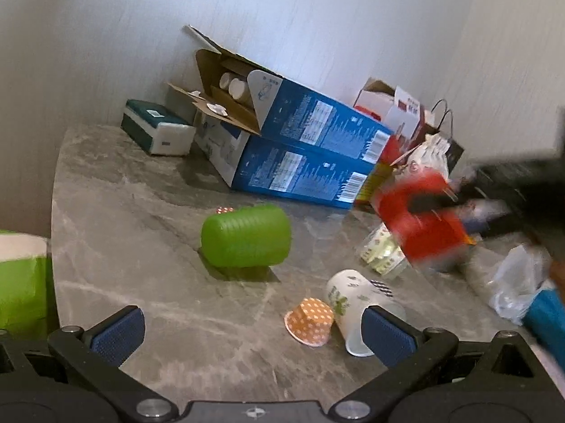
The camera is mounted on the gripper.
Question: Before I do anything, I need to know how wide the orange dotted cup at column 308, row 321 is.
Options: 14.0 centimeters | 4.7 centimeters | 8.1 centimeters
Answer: 4.7 centimeters

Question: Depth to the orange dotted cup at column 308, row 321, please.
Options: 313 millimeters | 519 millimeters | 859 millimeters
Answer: 313 millimeters

